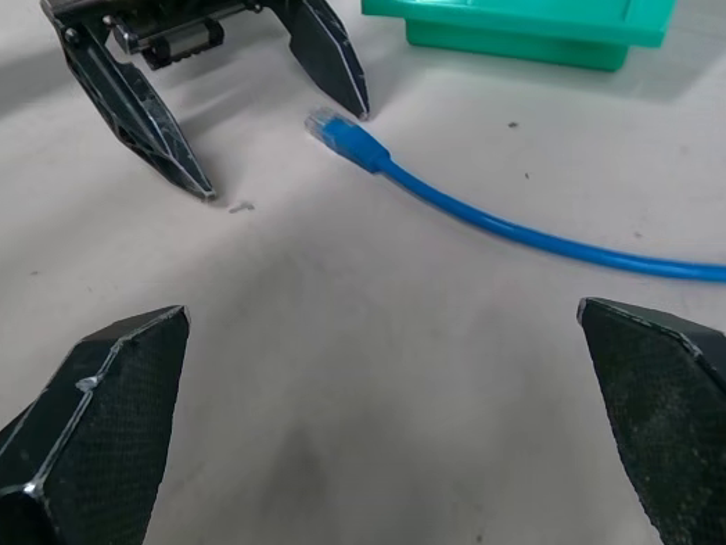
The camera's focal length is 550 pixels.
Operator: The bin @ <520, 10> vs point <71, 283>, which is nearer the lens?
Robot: point <71, 283>
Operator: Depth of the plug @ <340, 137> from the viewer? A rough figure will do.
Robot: 19 centimeters
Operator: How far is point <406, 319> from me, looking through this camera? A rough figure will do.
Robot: 15 centimeters
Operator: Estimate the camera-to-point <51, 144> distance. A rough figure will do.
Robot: 22 centimeters
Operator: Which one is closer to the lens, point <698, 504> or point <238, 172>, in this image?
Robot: point <698, 504>
